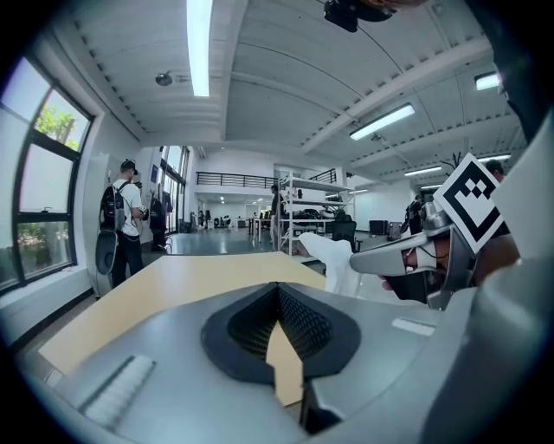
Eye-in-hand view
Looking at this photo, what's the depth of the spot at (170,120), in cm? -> 159.9 centimetres
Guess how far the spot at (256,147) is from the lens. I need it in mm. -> 2604 millimetres
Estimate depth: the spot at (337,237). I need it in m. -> 2.296 metres
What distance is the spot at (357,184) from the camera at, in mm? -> 5065 millimetres
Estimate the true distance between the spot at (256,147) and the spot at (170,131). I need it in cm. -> 182.3 centimetres
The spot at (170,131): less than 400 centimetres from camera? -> Yes
